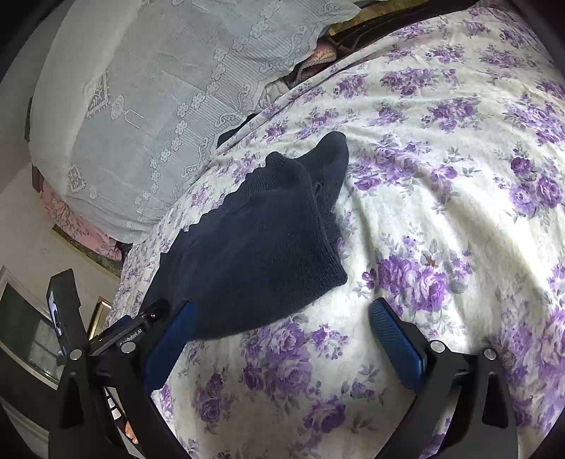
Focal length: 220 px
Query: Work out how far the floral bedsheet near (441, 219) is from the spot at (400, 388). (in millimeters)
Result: It's about 85 millimeters.
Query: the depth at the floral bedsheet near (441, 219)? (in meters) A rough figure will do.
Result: The floral bedsheet near (441, 219) sits about 0.09 meters away.
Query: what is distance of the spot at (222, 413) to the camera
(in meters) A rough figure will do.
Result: Close to 0.11 meters.
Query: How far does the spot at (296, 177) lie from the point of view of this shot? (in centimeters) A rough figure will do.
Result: Around 20 centimeters.
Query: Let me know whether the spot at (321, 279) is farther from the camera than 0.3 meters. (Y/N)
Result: N
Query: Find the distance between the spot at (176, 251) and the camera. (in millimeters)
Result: Roughly 337 millimeters.
